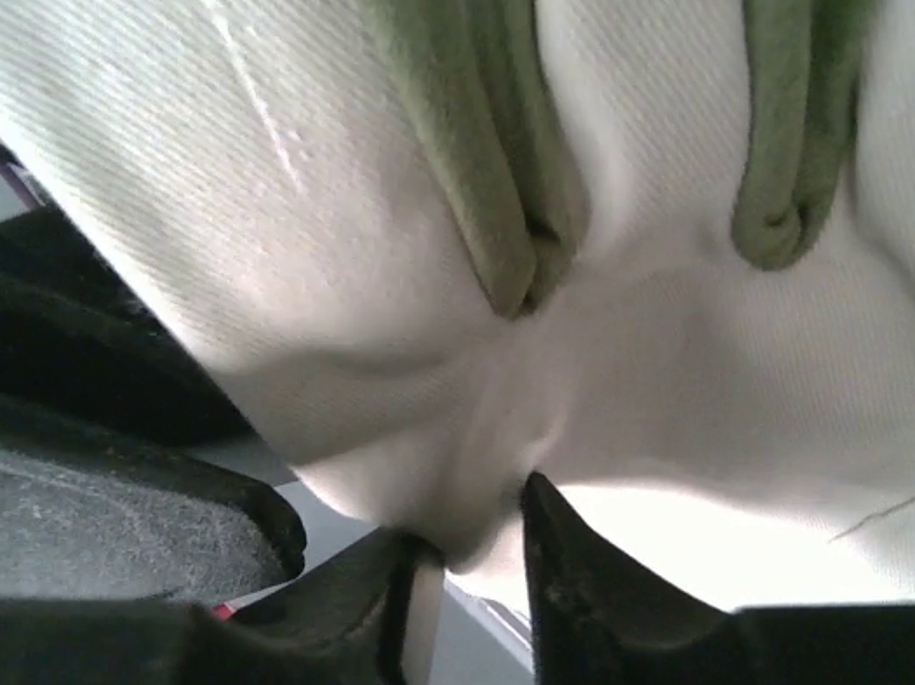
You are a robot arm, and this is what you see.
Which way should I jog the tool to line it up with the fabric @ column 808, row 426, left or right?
Right
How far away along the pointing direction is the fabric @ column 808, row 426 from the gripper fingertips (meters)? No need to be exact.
0.01m
